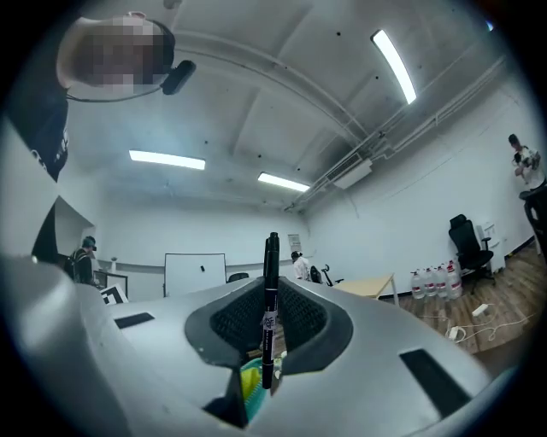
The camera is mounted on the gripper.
- Give the pixel coordinates of a pen.
= (270, 299)
